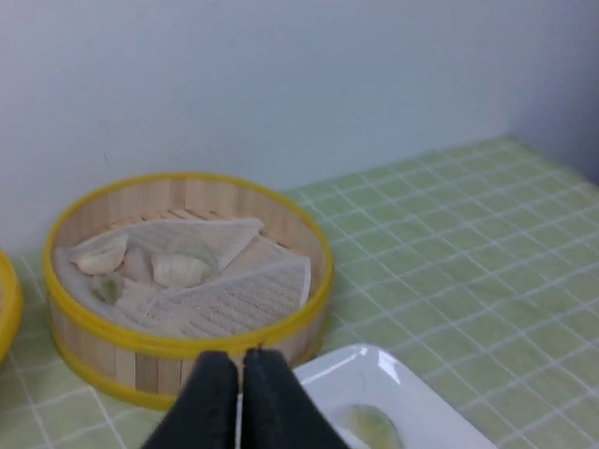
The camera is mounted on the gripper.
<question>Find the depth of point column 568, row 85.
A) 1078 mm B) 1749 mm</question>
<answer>A</answer>
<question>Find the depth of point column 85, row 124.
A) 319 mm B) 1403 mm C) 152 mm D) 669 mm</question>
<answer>D</answer>
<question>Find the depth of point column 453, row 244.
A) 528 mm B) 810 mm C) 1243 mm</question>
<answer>B</answer>
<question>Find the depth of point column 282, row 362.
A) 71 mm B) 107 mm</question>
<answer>B</answer>
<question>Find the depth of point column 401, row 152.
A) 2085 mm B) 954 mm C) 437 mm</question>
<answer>B</answer>
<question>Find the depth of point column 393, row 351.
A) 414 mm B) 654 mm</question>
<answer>B</answer>
